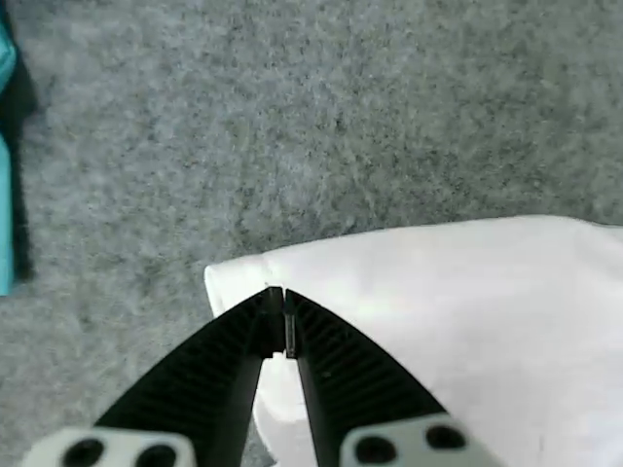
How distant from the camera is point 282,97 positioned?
0.539 feet

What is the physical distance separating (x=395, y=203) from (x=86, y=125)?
0.119m

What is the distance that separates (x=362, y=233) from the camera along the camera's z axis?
0.525ft

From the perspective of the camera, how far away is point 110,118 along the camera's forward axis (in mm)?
162

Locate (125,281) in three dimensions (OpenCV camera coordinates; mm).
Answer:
(-67, 21, 171)

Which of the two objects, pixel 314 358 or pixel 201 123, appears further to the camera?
pixel 201 123

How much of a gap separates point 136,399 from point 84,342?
0.337 ft

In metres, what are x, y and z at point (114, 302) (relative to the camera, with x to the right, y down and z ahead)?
(-0.071, 0.029, 0.172)

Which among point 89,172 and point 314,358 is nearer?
point 314,358

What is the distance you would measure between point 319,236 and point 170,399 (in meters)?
0.097

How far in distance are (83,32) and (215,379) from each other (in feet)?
0.440

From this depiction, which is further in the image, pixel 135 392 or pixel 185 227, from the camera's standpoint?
pixel 185 227

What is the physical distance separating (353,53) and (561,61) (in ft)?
0.258

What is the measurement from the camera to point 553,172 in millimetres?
172

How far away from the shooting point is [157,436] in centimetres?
7.5

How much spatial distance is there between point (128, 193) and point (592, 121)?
179mm

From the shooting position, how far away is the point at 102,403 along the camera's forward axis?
0.582 ft

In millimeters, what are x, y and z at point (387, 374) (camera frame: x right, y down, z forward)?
(19, 31, 95)

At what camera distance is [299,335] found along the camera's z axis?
0.365ft

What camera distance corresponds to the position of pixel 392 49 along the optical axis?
16.3 cm

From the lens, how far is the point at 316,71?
0.163m
